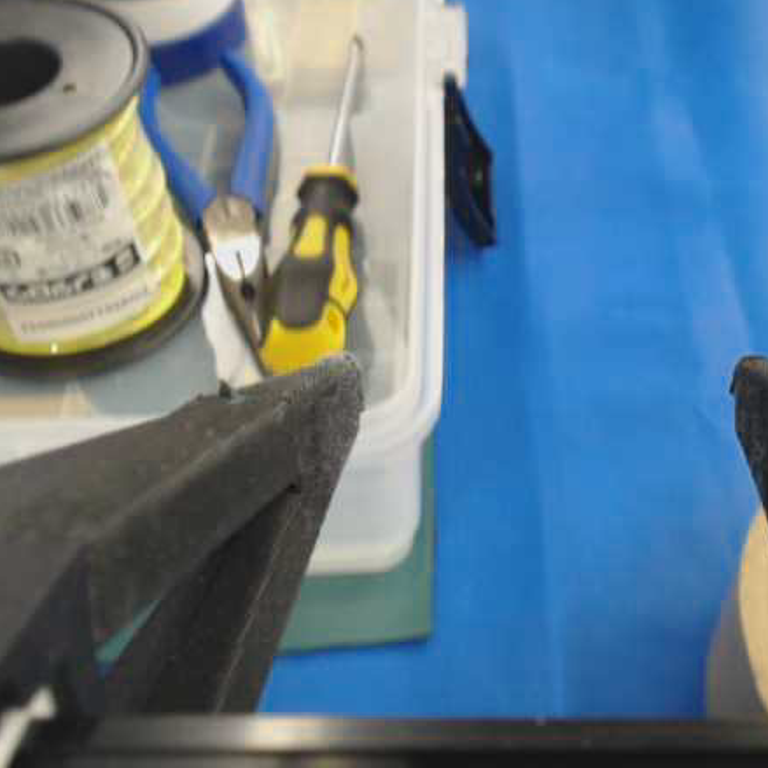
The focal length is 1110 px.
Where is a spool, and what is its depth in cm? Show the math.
Pixel: (95, 277)
Endpoints: (98, 7), (98, 368)
Apparent size = 368 − 7 = 361 px
Actual size ≈ 10.8 cm
Depth = focal length × actual size ÷ apparent size = 1110 × 10.8 ÷ 361 = 33.2 cm
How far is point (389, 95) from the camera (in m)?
0.339
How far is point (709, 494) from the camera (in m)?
0.329
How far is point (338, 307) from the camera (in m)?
0.342
